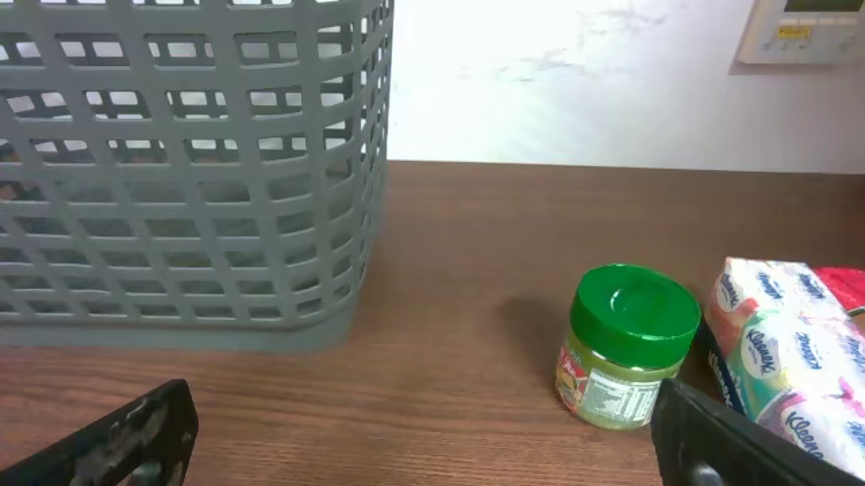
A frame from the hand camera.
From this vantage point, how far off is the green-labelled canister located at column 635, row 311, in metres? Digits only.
0.235
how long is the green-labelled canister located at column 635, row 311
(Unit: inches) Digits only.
3.8
